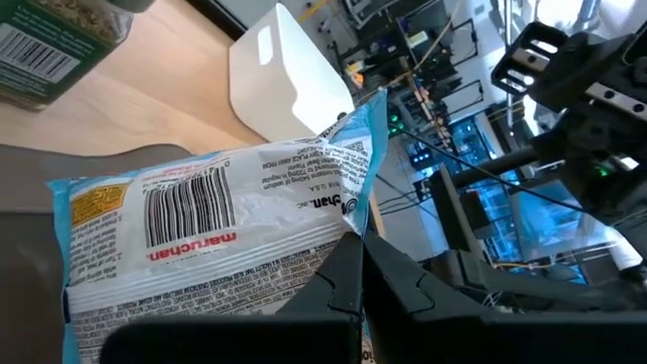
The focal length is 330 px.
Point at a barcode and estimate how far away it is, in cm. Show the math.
Position in the image: (187, 208)
Edge pixels: (145, 216), (230, 194)
Size in the image = √((230 - 145)² + (216 - 194)²) = 88 px
Real size ≈ 2.9 cm
Distance from the camera = focal length · real size / size in the image = 330 · 2.9 / 88 = 10.9 cm
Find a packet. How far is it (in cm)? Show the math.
Position in the image: (198, 236)
Edge pixels: (64, 274), (369, 190)
Size in the image = √((369 - 64)² + (274 - 190)²) = 316 px
Real size ≈ 10.6 cm
Distance from the camera = focal length · real size / size in the image = 330 · 10.6 / 316 = 11.1 cm
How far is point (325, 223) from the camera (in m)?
0.10
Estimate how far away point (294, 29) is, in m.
0.41
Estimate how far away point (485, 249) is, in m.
1.03
